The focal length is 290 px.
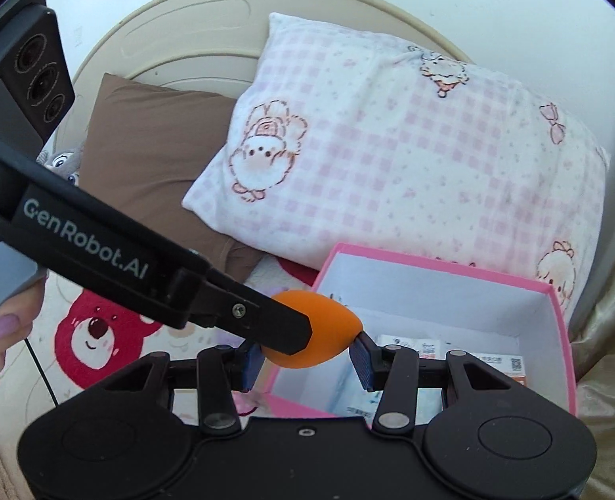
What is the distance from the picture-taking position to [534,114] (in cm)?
30.3

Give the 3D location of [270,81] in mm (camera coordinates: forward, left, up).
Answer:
(384, 54, 251)

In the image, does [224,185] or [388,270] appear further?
[224,185]

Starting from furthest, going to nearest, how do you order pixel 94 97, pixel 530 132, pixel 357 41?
pixel 94 97, pixel 357 41, pixel 530 132

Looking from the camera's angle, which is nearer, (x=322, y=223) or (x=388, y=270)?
(x=388, y=270)

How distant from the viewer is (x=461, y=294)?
327 mm

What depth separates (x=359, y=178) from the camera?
1.258 feet

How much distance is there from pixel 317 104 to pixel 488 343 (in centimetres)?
39.9

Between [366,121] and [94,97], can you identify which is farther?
[94,97]

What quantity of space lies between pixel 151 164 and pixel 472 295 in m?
0.580

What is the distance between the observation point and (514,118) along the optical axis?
31.6cm

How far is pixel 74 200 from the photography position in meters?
0.044

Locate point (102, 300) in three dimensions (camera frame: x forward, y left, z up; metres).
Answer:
(0.433, 0.371, -0.085)

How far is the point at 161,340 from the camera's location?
0.378 m

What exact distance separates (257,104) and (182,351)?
1.196 feet

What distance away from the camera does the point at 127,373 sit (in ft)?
0.235

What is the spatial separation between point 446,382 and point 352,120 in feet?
1.184

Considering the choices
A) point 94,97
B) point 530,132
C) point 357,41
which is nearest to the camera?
point 530,132

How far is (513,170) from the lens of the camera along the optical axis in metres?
0.328

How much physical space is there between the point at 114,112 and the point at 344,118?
547 millimetres

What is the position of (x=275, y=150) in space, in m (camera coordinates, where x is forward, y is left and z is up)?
(0.377, 0.043, 0.134)

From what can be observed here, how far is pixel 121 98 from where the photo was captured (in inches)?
20.79

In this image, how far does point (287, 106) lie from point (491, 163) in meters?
0.291
